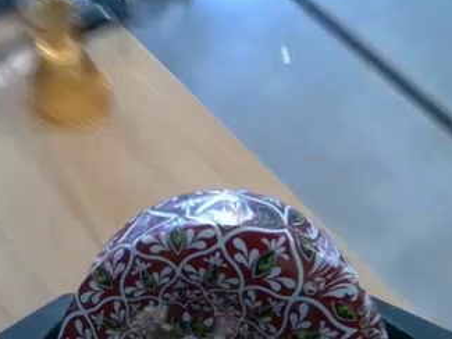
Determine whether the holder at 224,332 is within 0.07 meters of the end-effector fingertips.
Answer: yep
